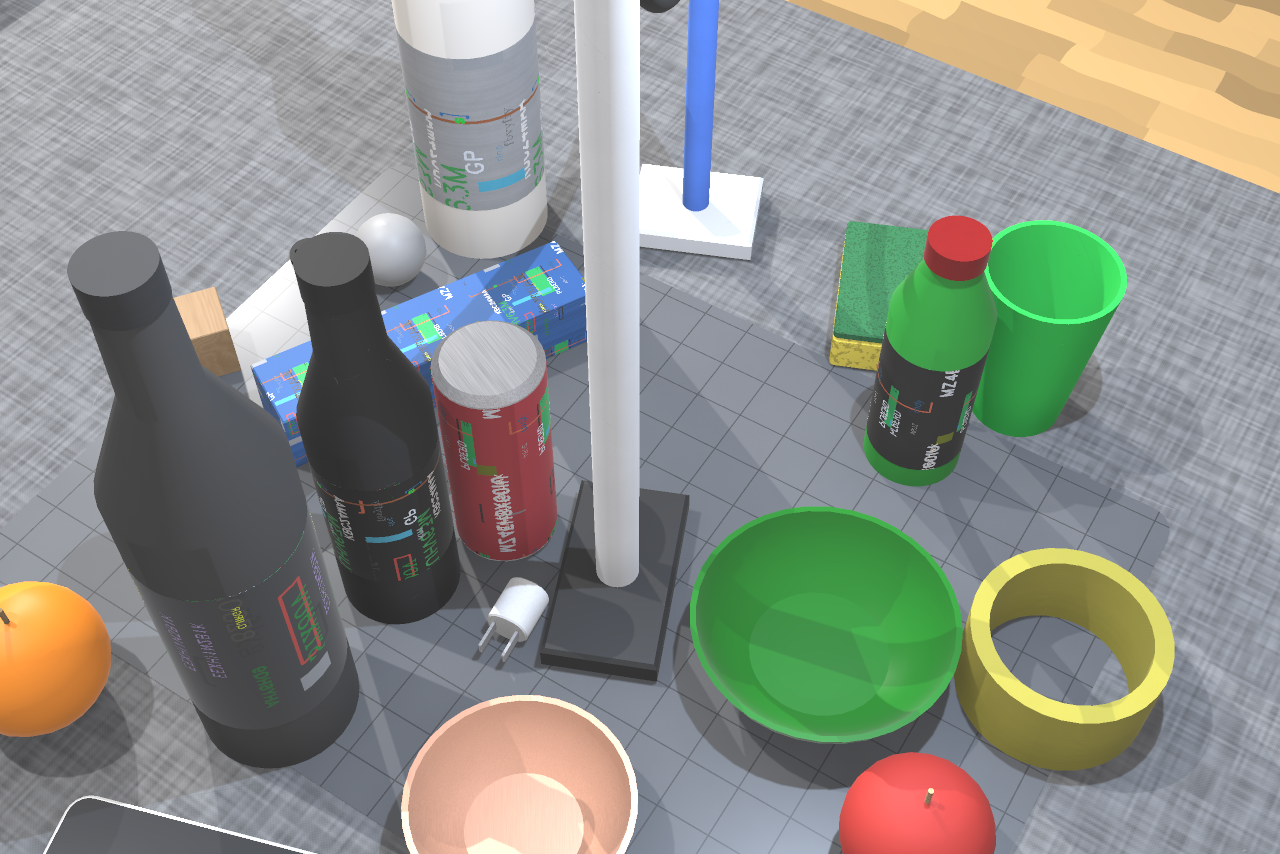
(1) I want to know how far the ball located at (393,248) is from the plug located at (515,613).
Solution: 24.7 cm
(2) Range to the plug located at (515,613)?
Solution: 75.0 cm
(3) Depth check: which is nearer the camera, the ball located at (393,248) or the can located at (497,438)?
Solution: The can
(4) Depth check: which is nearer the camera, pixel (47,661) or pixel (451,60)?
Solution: Pixel (47,661)
